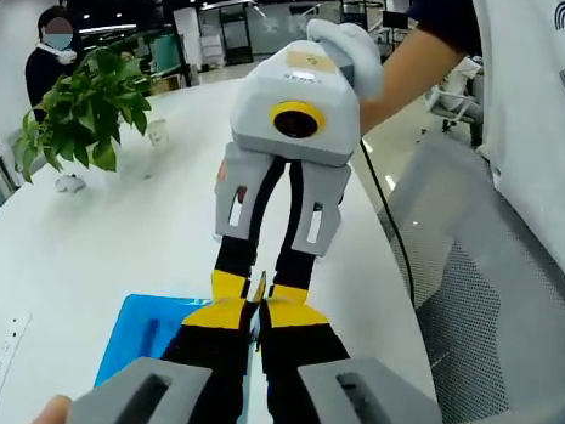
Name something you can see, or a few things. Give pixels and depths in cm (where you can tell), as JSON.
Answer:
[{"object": "tweezers", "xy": [255, 298]}, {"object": "blue container", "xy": [145, 333], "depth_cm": 26.1}, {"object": "potted plant", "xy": [83, 109], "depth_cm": 36.6}]

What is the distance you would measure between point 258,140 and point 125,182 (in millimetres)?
562

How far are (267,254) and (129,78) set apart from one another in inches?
19.71

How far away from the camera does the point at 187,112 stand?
1.008m

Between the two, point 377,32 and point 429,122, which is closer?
point 429,122

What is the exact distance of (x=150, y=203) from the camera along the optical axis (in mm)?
487

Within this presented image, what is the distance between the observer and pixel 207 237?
0.403 m

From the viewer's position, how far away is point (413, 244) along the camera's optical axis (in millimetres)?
364

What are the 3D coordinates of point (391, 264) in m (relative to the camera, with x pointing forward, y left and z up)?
(0.333, -0.153, -0.075)

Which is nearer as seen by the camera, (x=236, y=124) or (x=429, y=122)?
(x=236, y=124)

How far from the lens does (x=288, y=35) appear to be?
516.5 cm

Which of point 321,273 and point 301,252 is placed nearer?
point 301,252

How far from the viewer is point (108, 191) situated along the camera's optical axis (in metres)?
0.537

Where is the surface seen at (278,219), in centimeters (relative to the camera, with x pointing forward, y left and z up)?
(42.6, 0.6, -1.2)

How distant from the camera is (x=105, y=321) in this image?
27.2cm

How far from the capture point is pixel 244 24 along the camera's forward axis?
196.07 inches

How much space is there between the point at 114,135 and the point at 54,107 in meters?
0.175

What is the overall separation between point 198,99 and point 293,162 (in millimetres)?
1229
